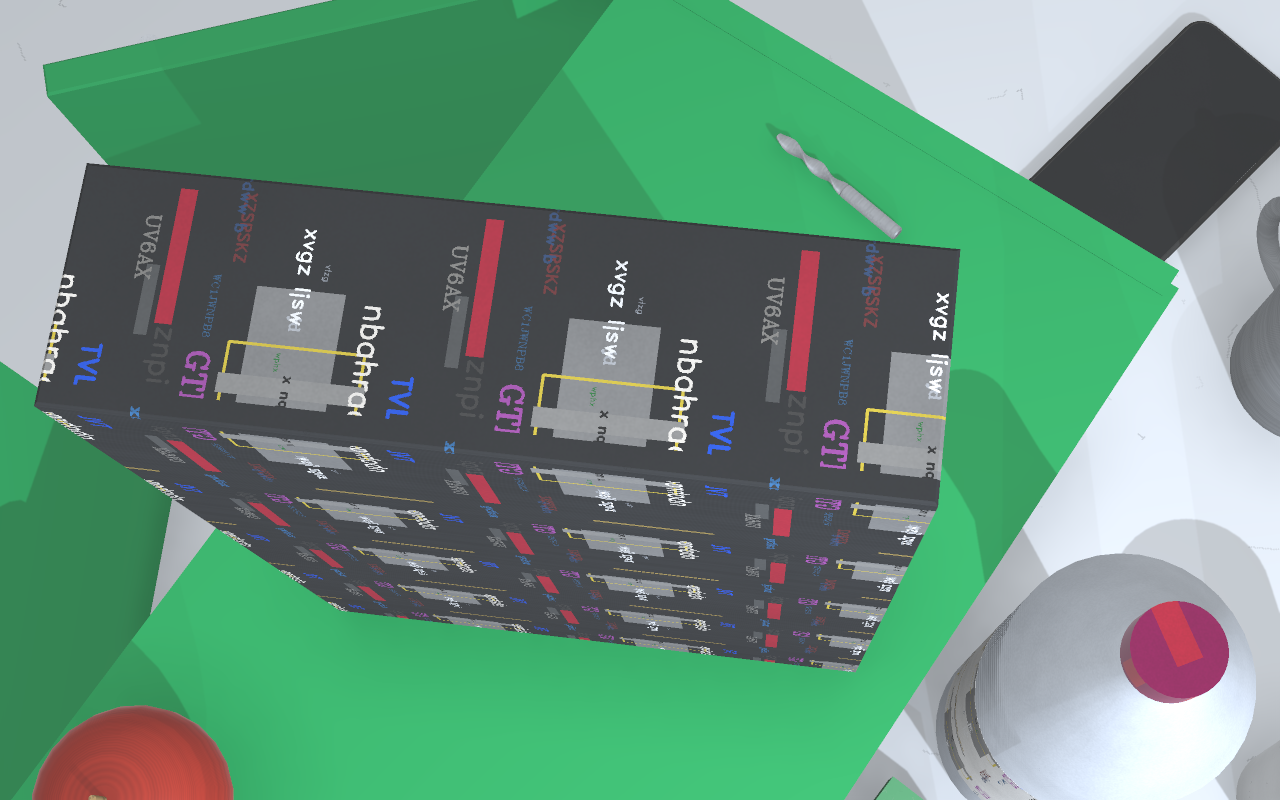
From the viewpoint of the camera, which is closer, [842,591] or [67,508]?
[842,591]

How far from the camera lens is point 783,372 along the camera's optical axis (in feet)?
1.206

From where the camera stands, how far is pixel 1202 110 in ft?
3.036

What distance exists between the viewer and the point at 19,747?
29.67 inches

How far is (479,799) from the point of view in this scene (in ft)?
2.088

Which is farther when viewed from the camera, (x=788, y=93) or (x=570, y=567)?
(x=788, y=93)

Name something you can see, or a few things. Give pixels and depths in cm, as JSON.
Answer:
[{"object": "phone", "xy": [1171, 141], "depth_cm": 92.2}, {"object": "bottle", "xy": [1101, 689], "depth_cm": 59.0}]

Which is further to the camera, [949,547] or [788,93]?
[788,93]

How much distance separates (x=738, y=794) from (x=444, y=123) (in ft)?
1.130

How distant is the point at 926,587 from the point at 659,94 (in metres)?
0.215

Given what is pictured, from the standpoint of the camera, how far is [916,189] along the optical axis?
686 millimetres

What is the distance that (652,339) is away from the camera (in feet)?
1.217

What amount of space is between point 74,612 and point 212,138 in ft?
0.712

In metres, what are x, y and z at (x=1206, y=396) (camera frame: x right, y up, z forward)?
(0.280, 0.002, 0.895)

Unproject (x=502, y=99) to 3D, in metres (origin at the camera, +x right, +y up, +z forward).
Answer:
(-0.061, 0.134, 0.807)

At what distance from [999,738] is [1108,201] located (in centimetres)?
34.8

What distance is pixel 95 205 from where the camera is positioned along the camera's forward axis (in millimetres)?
386

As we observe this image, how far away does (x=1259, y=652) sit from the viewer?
862 millimetres
